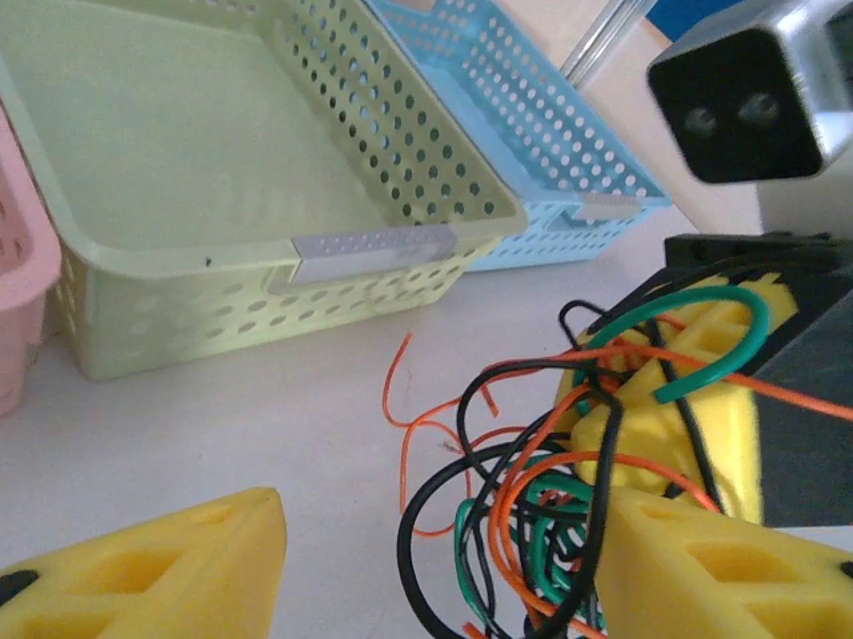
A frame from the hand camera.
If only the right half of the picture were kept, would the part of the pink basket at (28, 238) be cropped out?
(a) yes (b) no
a
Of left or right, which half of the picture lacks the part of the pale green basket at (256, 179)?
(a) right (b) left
a
